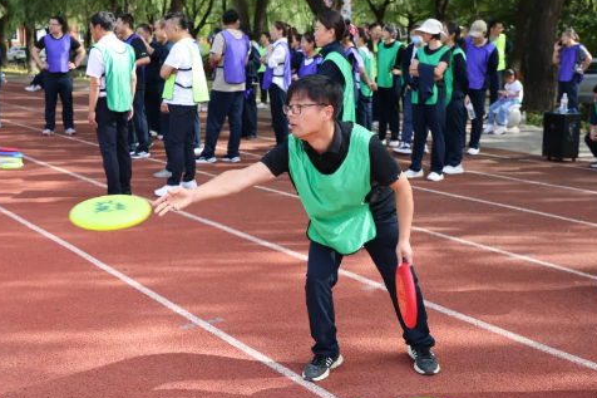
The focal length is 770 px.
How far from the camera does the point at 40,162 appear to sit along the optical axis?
12.2 metres

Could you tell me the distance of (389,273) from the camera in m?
4.48

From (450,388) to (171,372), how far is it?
1630 millimetres

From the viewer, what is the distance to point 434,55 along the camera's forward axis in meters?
10.3

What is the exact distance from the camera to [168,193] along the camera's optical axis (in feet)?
12.3

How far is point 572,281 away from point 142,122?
26.5 feet

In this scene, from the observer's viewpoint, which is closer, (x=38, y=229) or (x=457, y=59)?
(x=38, y=229)

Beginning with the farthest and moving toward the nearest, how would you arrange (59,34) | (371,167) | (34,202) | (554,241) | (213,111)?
(59,34), (213,111), (34,202), (554,241), (371,167)

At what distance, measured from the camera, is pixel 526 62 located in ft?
59.2

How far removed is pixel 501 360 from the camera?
15.8 ft

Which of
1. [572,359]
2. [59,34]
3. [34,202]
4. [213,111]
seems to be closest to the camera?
[572,359]

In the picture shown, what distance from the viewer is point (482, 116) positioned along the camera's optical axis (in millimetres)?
13428

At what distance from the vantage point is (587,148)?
1398 centimetres

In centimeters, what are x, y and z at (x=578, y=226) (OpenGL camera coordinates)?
(297, -29, -834)

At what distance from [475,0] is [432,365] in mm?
34815

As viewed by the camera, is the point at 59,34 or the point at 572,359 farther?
the point at 59,34

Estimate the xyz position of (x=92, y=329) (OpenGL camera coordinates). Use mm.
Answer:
(-1417, -896, -5245)

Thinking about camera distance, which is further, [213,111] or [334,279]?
[213,111]

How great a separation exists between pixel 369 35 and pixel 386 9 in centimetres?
2574

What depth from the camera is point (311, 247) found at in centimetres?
444

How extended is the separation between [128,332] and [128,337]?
0.09 meters

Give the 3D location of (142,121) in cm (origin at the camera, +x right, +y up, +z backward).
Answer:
(-258, 128, -1262)

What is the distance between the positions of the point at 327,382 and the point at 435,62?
6615 millimetres
